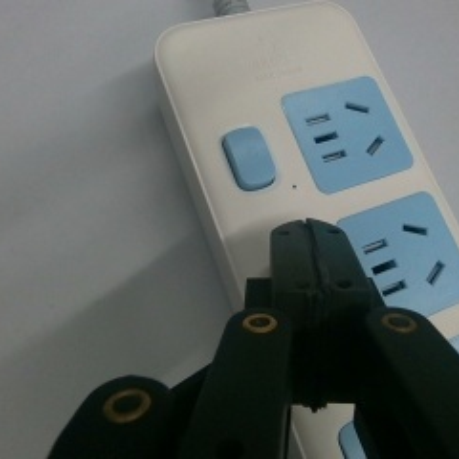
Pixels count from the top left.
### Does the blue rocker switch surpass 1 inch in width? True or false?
False.

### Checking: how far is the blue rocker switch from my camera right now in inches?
4.7 inches.

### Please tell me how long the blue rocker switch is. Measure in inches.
Around 0.8 inches long.

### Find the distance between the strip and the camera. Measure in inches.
4.8 inches from the camera.

